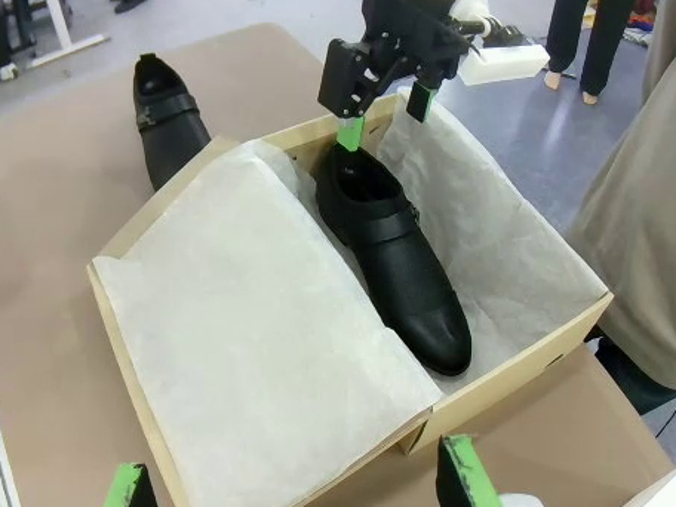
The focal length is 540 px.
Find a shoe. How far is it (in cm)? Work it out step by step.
Location: (365, 208)
Edges: (331, 150), (462, 371)
Apparent size = sqrt((462 - 331)^2 + (371 - 150)^2) = 257 px
Physical size ≈ 24.0 cm
Distance from the camera = focal length * physical size / apparent size = 540 * 24.0 / 257 = 50.4 cm
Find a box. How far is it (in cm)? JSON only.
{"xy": [309, 138], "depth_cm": 51.1}
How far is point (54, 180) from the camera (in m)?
0.739
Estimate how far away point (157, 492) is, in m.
0.466
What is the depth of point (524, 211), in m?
0.446
